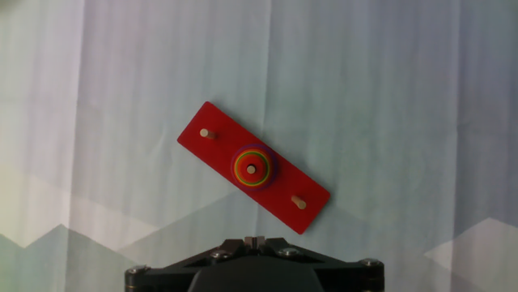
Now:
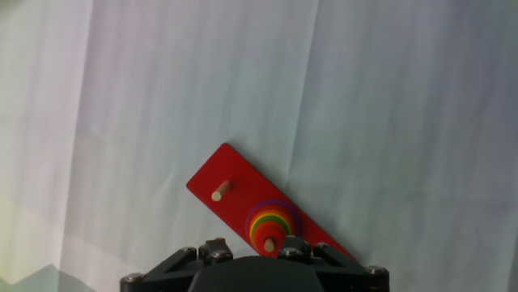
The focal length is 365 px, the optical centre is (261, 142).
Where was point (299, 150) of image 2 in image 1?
[270, 103]
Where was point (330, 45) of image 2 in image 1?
[287, 15]
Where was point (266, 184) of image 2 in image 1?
[245, 132]
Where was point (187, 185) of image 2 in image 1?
[178, 140]
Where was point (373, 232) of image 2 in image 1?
[339, 166]
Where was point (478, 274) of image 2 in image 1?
[430, 193]
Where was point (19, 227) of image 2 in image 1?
[29, 194]
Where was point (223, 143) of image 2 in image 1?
[206, 102]
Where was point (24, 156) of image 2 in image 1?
[32, 130]
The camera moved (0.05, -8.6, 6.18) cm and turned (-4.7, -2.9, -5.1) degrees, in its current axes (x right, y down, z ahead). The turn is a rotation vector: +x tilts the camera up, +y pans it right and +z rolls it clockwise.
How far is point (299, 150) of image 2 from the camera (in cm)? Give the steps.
In image 1: (270, 103)
Lens distortion: small
Without the rotation = (270, 103) rotated by (4.7, 2.9, 5.1) degrees = (294, 74)
Parallax in y = 74 - 150 = -76 px
Pixels from centre = 74 - 142 = -68 px
Depth = (focal length * move down - pixels from centre * move ahead) / parallax = (365 * (-8.6) - (-68) * 6.18) / (-76) = (-3139 - (-420.24)) / (-76) = -2718.76 / (-76) = 35.8 cm
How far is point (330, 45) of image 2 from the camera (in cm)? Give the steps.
In image 1: (287, 15)
Lens distortion: small
Without the rotation = (287, 15) rotated by (4.7, 2.9, 5.1) degrees = (320, -17)
Parallax in y = -17 - 45 = -62 px
Pixels from centre = -17 - 142 = -159 px
Depth = (focal length * move down - pixels from centre * move ahead) / parallax = (365 * (-8.6) - (-159) * 6.18) / (-62) = (-3139 - (-982.62)) / (-62) = -2156.38 / (-62) = 34.8 cm
